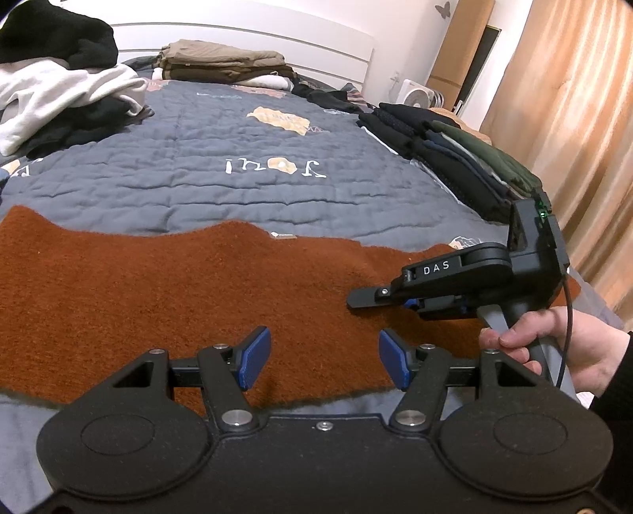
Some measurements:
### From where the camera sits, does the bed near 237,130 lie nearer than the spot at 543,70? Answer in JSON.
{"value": true}

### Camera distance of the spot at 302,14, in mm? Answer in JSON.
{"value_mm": 1266}

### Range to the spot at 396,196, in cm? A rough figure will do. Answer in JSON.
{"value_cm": 58}

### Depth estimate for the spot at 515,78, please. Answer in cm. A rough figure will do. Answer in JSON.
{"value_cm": 126}

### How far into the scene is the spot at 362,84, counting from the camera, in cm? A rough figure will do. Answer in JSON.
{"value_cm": 172}

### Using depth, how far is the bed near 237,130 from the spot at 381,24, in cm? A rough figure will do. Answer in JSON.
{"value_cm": 164}

